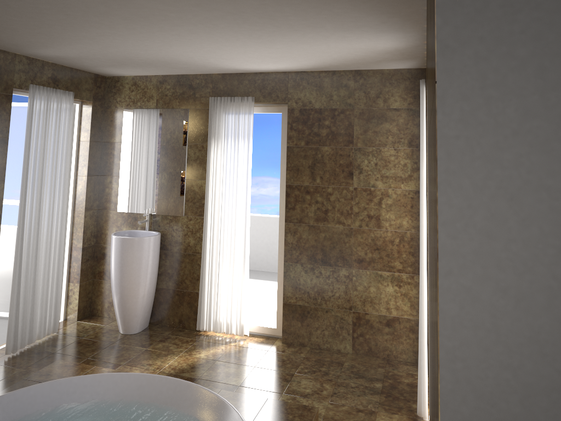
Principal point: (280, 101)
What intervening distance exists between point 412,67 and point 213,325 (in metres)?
3.01

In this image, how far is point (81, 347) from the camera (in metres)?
4.10

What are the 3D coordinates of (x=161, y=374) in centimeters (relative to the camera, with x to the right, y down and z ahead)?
(-91, 210, 364)

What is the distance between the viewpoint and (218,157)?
4.66 m

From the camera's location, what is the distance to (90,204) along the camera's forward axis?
491 centimetres

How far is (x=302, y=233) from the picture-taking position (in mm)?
4354

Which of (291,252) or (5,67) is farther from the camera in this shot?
(291,252)

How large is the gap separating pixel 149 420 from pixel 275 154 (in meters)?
16.7

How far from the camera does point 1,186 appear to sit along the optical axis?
12.7ft

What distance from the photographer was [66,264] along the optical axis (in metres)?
4.78

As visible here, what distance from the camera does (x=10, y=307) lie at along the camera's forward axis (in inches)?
154

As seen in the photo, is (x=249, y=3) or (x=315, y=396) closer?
(x=249, y=3)

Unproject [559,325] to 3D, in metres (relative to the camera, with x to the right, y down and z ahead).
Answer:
(0.25, 0.20, 0.43)

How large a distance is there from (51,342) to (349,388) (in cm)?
261

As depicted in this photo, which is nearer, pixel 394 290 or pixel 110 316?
pixel 394 290

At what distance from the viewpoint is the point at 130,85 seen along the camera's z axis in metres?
5.07

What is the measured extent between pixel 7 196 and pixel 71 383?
253 cm

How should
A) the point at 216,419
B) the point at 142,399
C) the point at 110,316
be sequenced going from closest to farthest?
the point at 216,419 → the point at 142,399 → the point at 110,316

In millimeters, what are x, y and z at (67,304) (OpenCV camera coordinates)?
(-2147, 2041, 4763)

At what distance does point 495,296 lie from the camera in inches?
17.7

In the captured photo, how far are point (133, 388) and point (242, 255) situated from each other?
152cm

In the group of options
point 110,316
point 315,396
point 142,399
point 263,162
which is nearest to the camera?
point 142,399

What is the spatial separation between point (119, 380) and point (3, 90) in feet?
7.92
